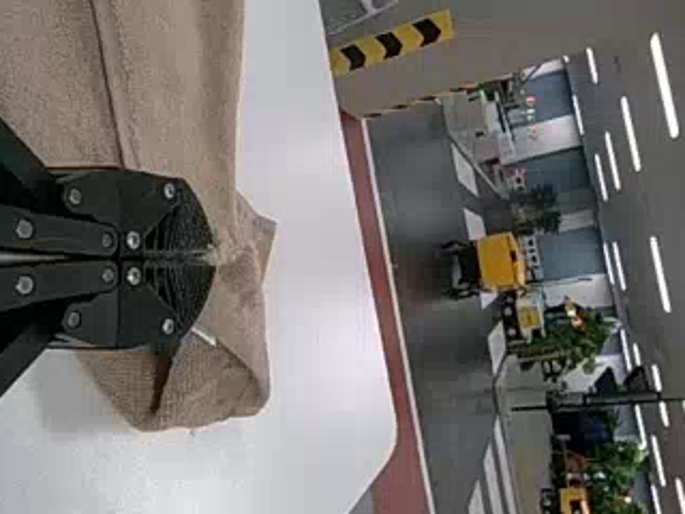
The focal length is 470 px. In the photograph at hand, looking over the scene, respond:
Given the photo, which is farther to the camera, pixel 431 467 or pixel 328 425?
pixel 431 467

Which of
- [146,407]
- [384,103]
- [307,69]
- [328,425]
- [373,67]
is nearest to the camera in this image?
[146,407]

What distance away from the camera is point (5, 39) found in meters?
0.23

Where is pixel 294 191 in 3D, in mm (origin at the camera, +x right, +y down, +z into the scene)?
(-45, -63, 448)

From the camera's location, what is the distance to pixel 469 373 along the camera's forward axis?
4.83m

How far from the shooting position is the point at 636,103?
6.70 m

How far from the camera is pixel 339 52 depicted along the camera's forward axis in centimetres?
226.2

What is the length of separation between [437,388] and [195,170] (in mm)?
3646

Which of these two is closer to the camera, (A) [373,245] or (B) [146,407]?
(B) [146,407]

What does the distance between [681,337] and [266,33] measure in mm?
8175

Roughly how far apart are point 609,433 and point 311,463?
1325.2 centimetres

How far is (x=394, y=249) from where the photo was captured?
335.0 centimetres

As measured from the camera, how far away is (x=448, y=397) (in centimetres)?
388.8

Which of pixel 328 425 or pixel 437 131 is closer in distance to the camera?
pixel 328 425

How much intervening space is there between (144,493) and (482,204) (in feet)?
28.93

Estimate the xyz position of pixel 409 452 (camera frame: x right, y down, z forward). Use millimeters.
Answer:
(420, 1210, 2848)

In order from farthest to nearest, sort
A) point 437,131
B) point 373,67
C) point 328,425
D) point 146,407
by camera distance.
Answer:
point 437,131 → point 373,67 → point 328,425 → point 146,407

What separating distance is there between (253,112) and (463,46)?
2.15 metres

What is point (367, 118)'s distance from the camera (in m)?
3.28

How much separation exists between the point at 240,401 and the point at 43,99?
0.666 feet

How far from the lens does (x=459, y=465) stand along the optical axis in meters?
3.78

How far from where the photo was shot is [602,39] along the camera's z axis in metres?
2.37

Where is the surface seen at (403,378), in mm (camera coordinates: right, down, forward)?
(396, 777, 2973)
